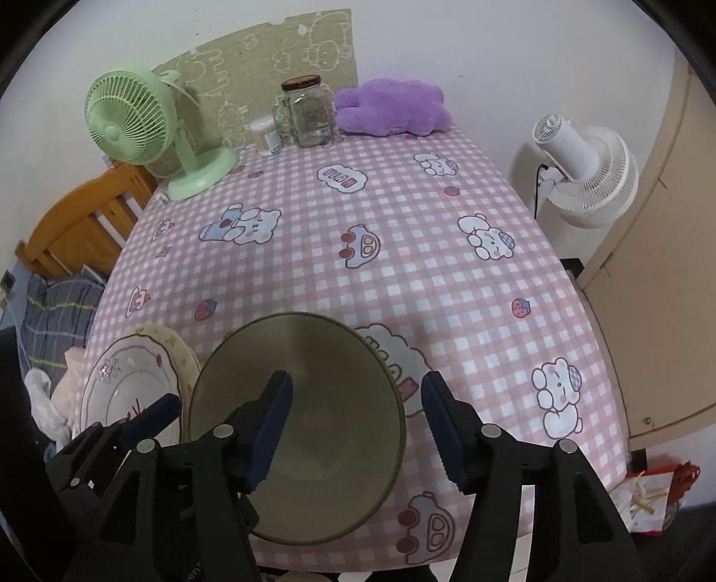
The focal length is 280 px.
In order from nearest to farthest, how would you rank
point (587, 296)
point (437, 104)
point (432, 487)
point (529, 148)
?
1. point (432, 487)
2. point (437, 104)
3. point (529, 148)
4. point (587, 296)

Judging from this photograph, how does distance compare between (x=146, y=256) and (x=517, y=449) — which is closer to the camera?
(x=517, y=449)

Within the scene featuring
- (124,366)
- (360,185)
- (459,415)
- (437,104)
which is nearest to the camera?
(459,415)

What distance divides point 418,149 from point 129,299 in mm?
547

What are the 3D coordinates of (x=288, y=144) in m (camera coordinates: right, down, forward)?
(-0.135, -0.327, 0.474)

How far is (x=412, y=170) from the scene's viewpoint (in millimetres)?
390

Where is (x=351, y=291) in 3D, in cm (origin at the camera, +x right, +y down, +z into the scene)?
(-0.5, -1.6, 28.6)

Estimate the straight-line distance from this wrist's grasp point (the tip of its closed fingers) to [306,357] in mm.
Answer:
35

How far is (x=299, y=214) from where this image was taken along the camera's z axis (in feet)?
1.173

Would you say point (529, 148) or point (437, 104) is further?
point (529, 148)

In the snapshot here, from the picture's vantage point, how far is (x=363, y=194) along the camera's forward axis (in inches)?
14.47

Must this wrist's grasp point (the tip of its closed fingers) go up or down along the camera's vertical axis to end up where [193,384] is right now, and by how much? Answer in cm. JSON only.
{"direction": "down", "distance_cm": 3.0}

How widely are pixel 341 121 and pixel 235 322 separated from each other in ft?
1.391

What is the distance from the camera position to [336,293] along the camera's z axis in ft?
0.938

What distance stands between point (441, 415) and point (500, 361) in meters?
0.178

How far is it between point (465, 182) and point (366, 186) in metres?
0.153

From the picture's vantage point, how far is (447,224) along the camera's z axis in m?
0.323

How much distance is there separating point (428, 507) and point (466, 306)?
7.55 inches

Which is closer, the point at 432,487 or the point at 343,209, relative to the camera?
the point at 432,487

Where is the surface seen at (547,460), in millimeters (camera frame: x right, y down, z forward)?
(59, 47, 60)

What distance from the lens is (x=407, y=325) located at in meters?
0.259

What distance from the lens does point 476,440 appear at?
0.071 meters

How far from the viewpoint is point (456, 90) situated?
449mm

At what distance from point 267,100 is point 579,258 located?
4.749 feet

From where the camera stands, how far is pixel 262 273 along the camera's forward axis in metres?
0.311

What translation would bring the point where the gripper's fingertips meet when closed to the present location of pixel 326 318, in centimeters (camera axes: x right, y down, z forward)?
(-1.7, -3.0, 1.6)

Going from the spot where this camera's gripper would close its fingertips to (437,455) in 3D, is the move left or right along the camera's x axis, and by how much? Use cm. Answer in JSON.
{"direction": "right", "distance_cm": 6.6}
